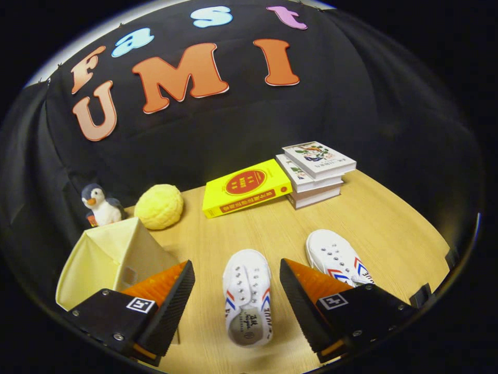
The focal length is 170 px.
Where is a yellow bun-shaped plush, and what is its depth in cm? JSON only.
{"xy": [158, 206], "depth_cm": 45.0}
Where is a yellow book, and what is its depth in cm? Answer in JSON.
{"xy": [258, 183], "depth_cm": 48.6}
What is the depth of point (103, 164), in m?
0.68
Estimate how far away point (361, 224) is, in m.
0.32
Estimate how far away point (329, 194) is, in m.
0.45
